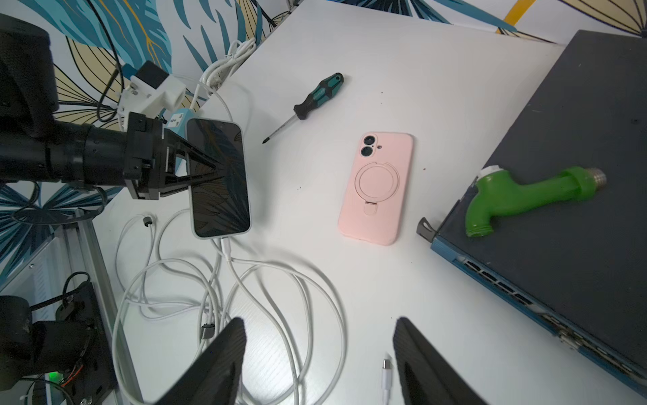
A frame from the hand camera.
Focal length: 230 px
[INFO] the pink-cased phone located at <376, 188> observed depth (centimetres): 30.5
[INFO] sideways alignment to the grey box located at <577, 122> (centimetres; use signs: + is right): 25.4
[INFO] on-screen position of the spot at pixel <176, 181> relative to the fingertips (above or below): above
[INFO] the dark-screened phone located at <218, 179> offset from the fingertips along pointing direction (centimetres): 22.8
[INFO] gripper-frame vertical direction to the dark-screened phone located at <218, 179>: down
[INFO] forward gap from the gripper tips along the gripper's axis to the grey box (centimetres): 17.1
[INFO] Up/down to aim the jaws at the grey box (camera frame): up
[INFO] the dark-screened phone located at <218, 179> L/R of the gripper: left
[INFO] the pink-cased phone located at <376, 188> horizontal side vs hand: right
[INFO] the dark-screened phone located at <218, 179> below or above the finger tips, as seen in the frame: above
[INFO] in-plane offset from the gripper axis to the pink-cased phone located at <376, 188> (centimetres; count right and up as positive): (7.6, -3.6)
